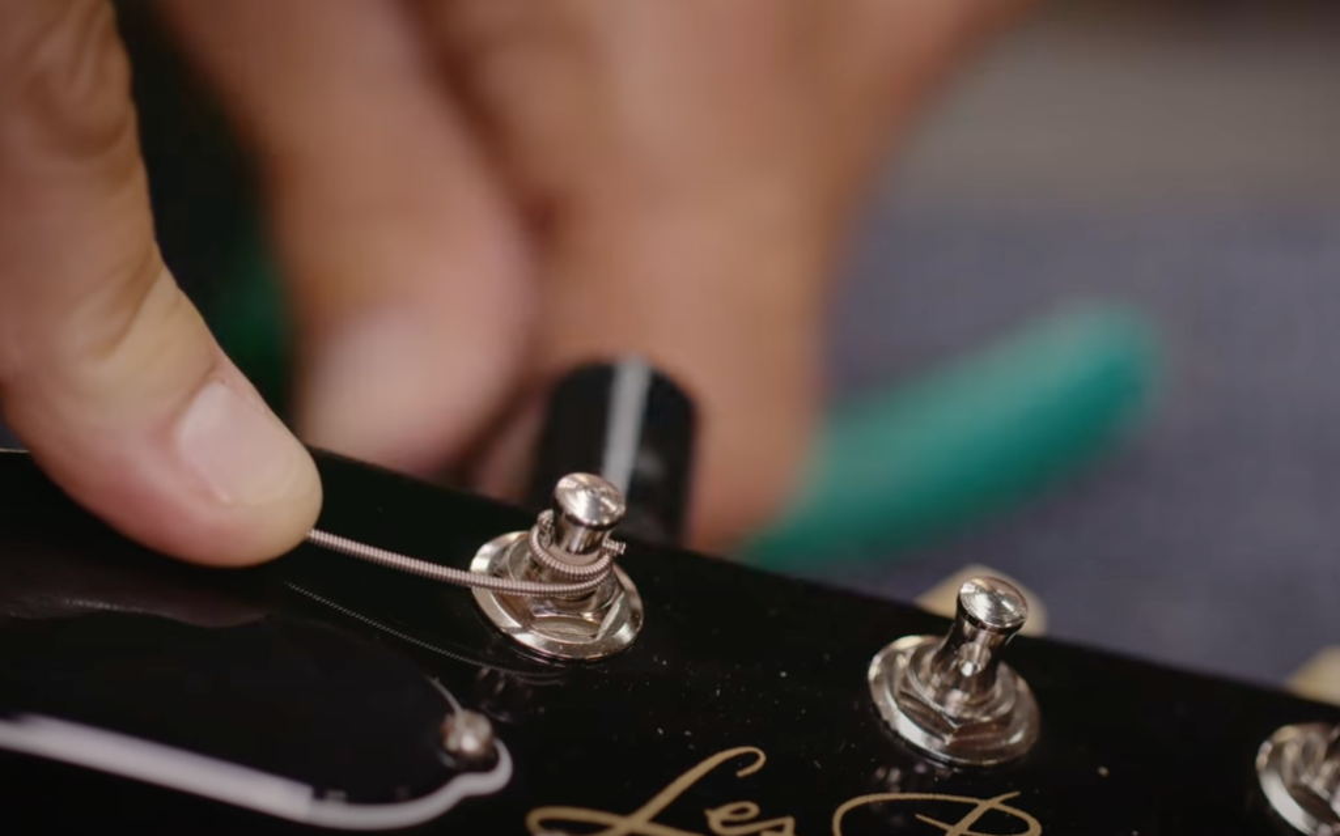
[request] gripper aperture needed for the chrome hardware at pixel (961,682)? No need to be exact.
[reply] 15 mm
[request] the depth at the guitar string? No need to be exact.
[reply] 163 mm
